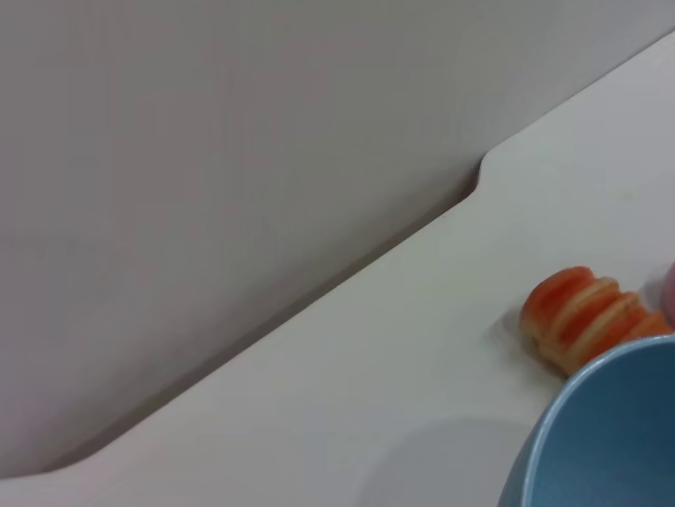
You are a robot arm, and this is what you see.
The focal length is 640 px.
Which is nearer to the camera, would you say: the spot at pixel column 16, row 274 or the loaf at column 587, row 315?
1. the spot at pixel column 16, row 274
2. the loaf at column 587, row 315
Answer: 1.
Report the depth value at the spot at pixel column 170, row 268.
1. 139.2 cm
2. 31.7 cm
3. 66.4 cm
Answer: 2.
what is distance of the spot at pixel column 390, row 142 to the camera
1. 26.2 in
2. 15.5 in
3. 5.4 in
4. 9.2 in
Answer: 2.
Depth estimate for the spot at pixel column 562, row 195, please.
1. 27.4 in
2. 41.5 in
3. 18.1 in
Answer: 3.
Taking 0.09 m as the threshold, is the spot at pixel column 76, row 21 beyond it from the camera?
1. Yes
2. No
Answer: 1.
